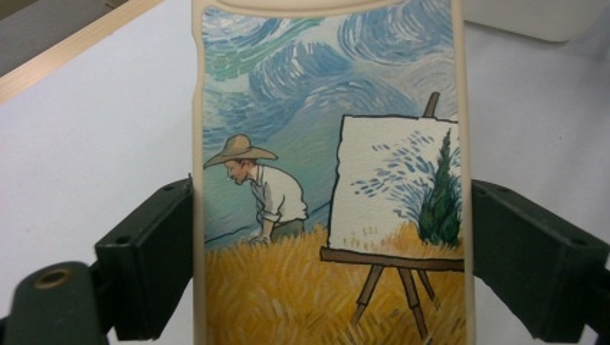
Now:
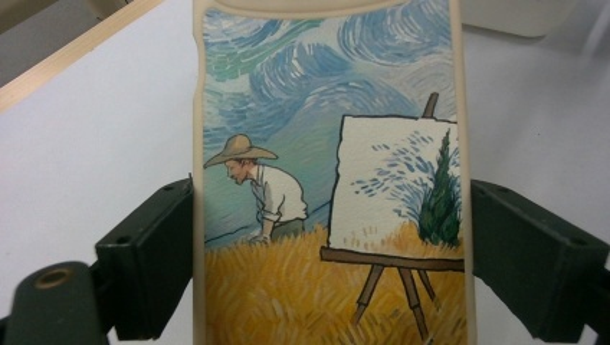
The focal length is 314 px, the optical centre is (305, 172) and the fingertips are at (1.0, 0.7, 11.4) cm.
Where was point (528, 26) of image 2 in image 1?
[551, 30]
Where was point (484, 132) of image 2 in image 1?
[493, 135]
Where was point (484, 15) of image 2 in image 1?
[506, 16]
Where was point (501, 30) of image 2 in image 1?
[523, 34]
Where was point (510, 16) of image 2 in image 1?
[534, 20]
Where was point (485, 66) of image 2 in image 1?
[505, 69]
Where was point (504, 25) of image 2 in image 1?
[527, 28]
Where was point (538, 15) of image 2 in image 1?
[561, 18]
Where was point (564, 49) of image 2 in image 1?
[586, 55]
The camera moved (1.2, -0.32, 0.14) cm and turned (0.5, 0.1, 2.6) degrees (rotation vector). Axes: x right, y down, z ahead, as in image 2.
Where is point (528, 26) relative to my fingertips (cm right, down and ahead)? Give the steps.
Match in image 1: (551, 30)
Lens distortion: small
Corrected for the turn = (551, 30) rotated by (-0.5, -0.1, -2.6) degrees = (543, 23)
Disparity in x = 543 - 528 = 15 px
Pixels from centre = 543 - 305 = 238 px
Depth = (focal length × move right - pixels from centre × move ahead) / disparity = (314 × 1.2 - 238 × 0.14) / 15 = (376.8 - 33.32) / 15 = 343.48 / 15 = 22.9 cm
Right of the camera ≈ 16.5 cm
Down from the camera ≈ -10.8 cm
Offset = (right, down, depth) - fingertips = (16.5, -10.8, 22.9) - (1.0, 0.7, 11.4) = (15.5, -11.5, 11.5) cm
Between the fingers? no
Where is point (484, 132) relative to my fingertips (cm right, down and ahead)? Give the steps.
Match in image 1: (493, 135)
Lens distortion: small, but the point shifts too little to triangulate reliably
Depth ≈ 20.3 cm
Right of the camera = (x - centre x) × depth / focal length = (484 - 305) × 20.3 / 314 = 11.6 cm
Down from the camera = (y - centre y) × depth / focal length = (132 - 172) × 20.3 / 314 = -2.6 cm
Offset = (right, down, depth) - fingertips = (11.6, -2.6, 20.3) - (1.0, 0.7, 11.4) = (10.6, -3.3, 8.9) cm
Between the fingers? no
